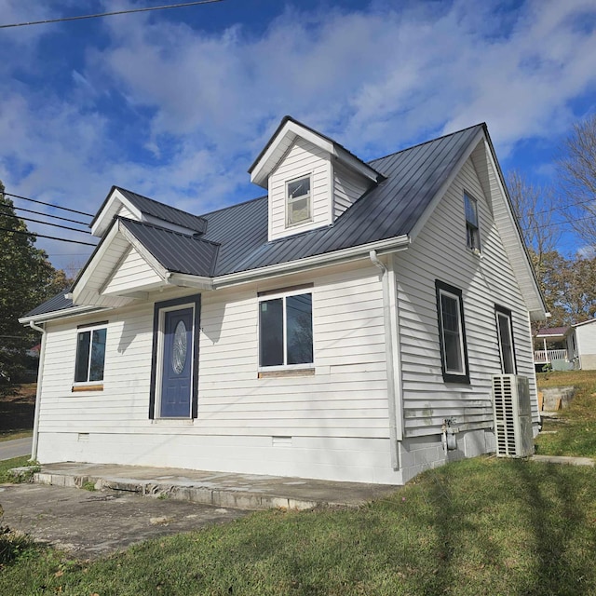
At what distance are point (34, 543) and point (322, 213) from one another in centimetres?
671

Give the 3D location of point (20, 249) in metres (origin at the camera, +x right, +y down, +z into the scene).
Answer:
(-15.41, -2.72, 29.03)

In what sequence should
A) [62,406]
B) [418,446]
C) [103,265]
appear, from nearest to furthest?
[418,446], [103,265], [62,406]

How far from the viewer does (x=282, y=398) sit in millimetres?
8695

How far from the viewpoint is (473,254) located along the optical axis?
11.1m

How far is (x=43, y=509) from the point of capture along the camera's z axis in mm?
6816

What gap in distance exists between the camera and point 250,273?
9133 millimetres

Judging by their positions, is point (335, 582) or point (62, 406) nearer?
point (335, 582)

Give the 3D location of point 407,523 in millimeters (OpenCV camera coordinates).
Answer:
(1039, 2144, 4953)

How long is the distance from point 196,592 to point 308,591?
2.47 feet

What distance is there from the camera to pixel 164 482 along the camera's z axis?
7777 millimetres

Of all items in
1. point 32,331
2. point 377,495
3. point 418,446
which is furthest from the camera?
point 32,331

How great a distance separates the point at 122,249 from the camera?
10.3 meters

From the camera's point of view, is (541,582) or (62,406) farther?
(62,406)

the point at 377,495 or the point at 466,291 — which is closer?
the point at 377,495

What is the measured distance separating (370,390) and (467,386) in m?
2.99

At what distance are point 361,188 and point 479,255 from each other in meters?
3.13

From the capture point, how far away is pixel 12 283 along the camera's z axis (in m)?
27.5

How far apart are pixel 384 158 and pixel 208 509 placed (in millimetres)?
8544

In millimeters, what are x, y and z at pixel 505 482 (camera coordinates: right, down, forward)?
(2538, 2264, 6391)

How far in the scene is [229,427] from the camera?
9352 millimetres

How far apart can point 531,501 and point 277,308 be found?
5.01 m

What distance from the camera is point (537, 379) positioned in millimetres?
24203
